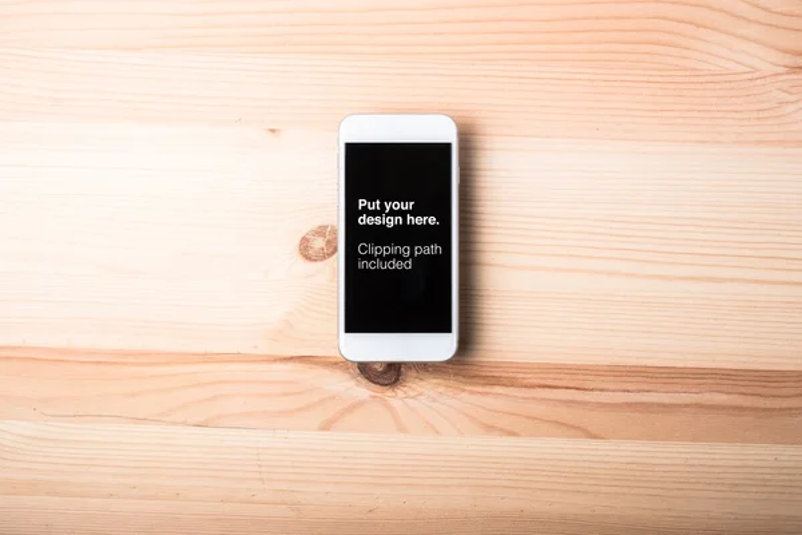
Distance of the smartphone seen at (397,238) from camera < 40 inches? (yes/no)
Yes
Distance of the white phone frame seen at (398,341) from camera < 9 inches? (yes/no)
No
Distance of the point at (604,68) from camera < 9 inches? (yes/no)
No
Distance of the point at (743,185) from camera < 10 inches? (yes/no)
No
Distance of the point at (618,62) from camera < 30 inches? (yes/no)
Yes
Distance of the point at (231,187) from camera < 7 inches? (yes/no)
No
